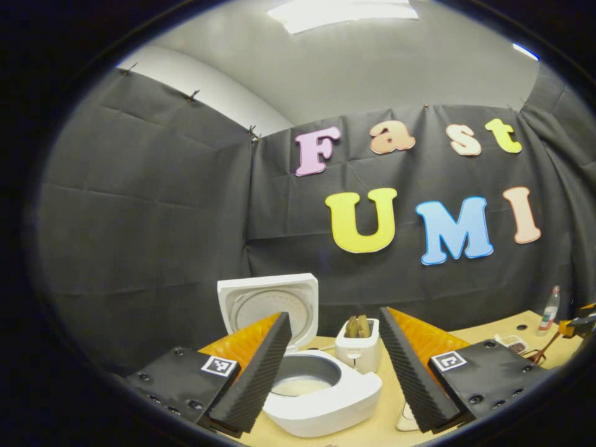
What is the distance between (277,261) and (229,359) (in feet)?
3.219

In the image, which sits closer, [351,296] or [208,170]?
[351,296]

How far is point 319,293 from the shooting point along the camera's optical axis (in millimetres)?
900

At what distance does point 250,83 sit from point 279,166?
1.914 meters

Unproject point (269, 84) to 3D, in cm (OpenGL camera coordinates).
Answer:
(-48.1, 209.0, -201.5)

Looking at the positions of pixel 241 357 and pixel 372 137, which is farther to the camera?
pixel 372 137

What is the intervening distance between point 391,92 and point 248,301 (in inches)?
117.19

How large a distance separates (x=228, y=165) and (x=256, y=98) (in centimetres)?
190.3

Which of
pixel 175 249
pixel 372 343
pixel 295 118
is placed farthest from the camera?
pixel 295 118

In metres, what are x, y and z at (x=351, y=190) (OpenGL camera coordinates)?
(0.263, 0.189, -0.943)

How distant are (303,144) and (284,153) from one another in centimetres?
14.7

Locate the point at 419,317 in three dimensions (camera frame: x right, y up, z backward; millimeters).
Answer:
(518, -476, -654)

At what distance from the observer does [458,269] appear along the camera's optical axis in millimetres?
612

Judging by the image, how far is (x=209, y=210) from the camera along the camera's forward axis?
0.995 m

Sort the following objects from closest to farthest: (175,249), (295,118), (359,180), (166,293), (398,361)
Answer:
(398,361) < (166,293) < (175,249) < (359,180) < (295,118)

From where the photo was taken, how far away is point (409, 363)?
6.0 cm

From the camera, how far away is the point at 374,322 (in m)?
0.556

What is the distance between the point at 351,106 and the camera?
2.409 meters

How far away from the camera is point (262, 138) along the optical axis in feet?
4.586

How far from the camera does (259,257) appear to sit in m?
1.100

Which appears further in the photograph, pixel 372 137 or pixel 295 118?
pixel 295 118

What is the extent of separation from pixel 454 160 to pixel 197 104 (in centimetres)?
149.7

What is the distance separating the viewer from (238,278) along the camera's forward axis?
3.548 ft
